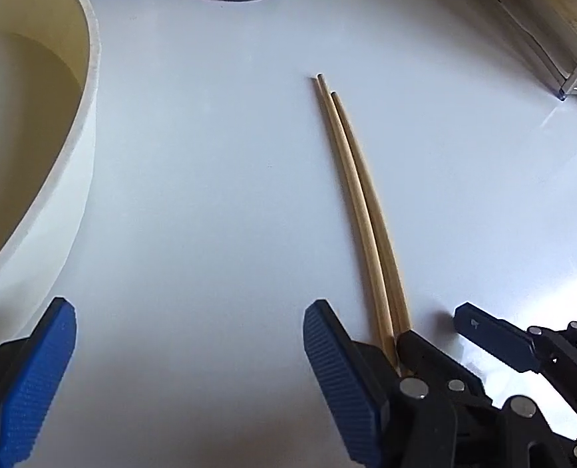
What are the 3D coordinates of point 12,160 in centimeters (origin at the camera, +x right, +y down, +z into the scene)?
(-13.6, -3.6, 16.7)

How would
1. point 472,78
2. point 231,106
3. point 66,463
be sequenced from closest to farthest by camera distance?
point 66,463 → point 231,106 → point 472,78

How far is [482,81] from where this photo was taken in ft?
1.089

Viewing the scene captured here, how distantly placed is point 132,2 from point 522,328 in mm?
376

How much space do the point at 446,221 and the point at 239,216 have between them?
131 millimetres

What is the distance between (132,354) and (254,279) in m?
0.068

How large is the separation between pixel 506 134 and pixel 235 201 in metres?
0.242

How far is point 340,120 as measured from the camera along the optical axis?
257 millimetres

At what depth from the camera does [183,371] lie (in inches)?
6.71

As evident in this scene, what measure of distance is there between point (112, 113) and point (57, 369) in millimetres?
178

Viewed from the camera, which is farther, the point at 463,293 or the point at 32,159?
the point at 463,293

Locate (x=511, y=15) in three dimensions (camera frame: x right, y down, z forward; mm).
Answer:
(284, -242, 384)

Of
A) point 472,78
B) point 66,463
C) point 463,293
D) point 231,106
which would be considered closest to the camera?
point 66,463

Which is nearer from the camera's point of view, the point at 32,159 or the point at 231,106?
the point at 32,159

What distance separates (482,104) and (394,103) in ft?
0.324

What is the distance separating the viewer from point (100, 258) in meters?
0.182

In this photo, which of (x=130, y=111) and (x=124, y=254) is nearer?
(x=124, y=254)

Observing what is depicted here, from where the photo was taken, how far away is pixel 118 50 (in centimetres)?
24.8

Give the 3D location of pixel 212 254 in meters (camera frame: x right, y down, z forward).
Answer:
(-0.037, 0.010, 0.199)

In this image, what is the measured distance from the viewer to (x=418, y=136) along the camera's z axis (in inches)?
10.74

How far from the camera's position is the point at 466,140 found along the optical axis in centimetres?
28.5

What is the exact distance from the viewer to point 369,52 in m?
0.306

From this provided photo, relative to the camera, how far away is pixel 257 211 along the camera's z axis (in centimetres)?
21.5
